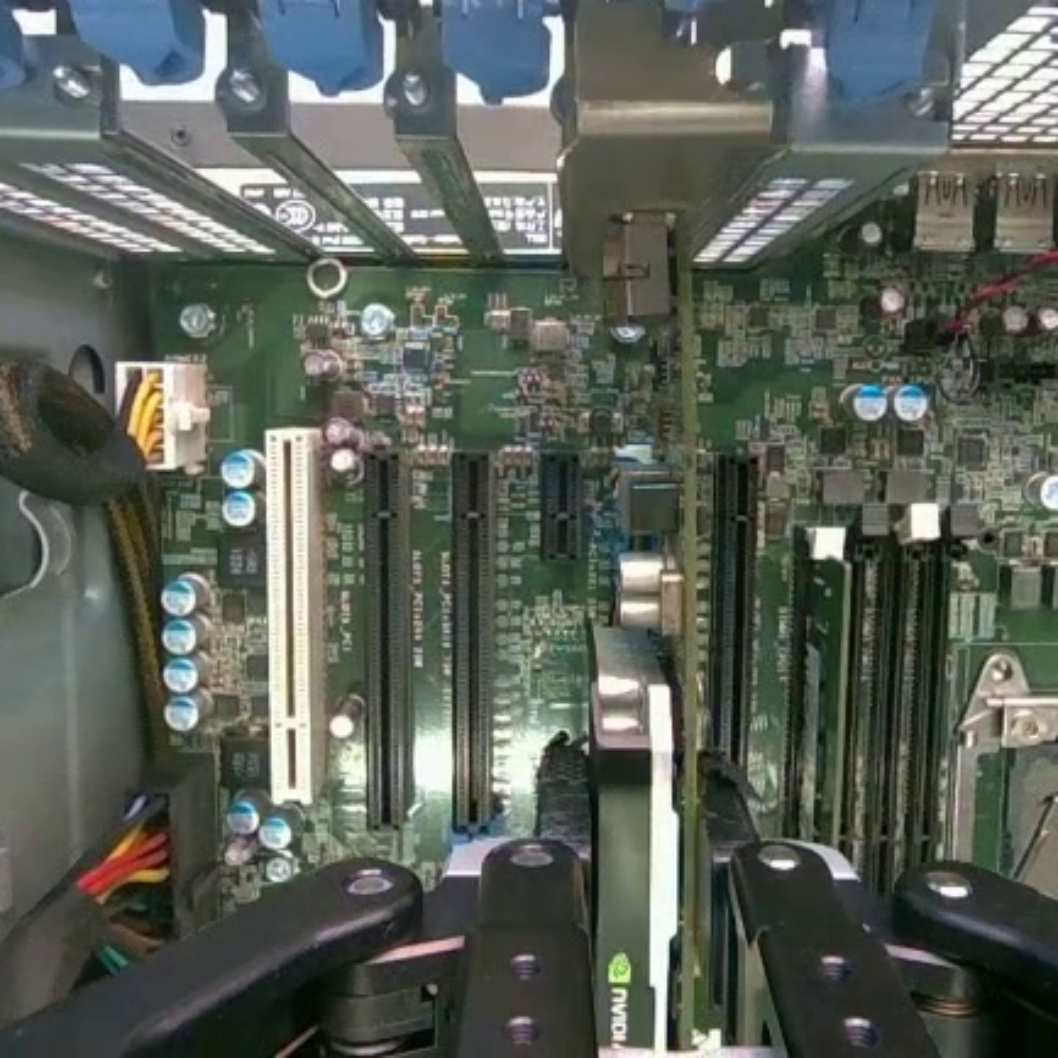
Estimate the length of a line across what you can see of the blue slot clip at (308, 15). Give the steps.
Physical size ≈ 1.2 cm
Edges: (264, 23), (375, 5)
Apparent size = √((375 − 264)² + (23 − 5)²) = 112 px
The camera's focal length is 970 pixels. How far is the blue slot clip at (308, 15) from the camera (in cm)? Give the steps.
Depth = focal length × physical size / apparent size = 970 × 1.2 / 112 = 10.4 cm
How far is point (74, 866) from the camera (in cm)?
19.0
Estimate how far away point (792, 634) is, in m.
0.231
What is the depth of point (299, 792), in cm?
21.8
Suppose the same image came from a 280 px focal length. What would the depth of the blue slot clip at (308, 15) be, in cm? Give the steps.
Depth = focal length × physical size / apparent size = 280 × 1.2 / 112 = 3.0 cm
